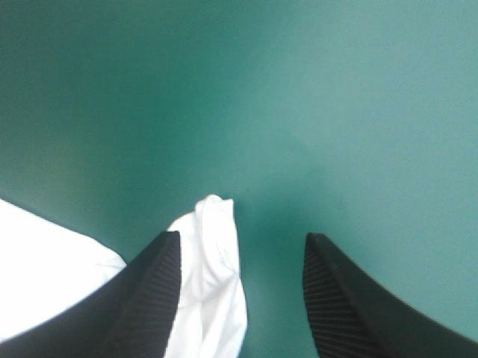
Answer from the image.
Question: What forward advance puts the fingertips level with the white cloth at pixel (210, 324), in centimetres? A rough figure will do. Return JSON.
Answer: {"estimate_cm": 6}

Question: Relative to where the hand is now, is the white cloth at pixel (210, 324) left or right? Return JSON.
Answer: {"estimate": "left"}

